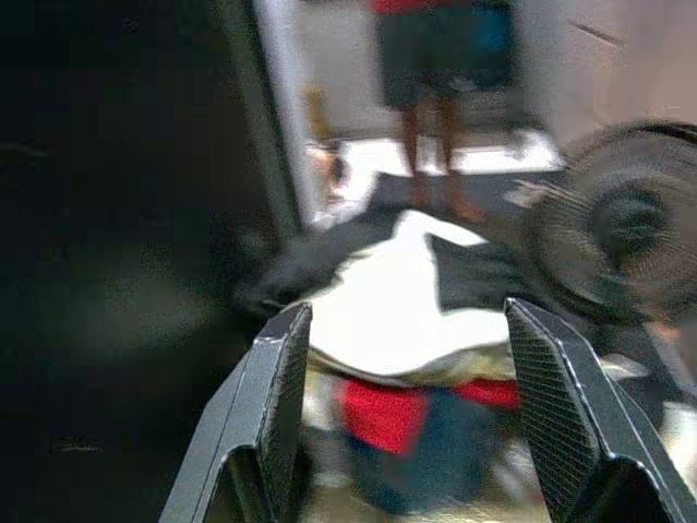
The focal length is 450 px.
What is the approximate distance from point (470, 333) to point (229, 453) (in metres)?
0.38

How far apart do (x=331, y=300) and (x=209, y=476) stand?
1.472ft

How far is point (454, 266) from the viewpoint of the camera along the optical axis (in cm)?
50.0

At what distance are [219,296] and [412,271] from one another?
22.0 cm

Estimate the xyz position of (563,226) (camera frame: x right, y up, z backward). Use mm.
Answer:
(360, 58, -744)

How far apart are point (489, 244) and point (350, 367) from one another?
0.24 meters

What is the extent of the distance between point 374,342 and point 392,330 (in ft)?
0.07

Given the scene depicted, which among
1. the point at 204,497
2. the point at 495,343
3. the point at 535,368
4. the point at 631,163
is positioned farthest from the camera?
the point at 631,163

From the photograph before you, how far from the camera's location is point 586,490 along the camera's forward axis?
0.238 feet

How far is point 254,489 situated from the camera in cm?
7.1

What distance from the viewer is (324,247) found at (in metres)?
0.54

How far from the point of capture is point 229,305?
1.714 ft

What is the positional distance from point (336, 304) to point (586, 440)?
17.33 inches

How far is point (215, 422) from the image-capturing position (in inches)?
3.01

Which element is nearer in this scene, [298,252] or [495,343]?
[495,343]

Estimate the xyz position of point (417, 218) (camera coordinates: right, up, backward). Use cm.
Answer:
(9.0, 5.5, -58.8)

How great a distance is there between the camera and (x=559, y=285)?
767 millimetres

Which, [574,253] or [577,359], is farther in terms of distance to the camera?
[574,253]

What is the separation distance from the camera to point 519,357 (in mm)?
105

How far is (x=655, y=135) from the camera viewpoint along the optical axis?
68.5cm

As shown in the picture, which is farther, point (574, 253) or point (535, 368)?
point (574, 253)

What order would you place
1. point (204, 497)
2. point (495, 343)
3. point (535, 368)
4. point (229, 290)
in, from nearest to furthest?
point (204, 497) → point (535, 368) → point (495, 343) → point (229, 290)

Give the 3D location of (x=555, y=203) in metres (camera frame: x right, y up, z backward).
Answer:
(0.345, 0.096, -0.739)
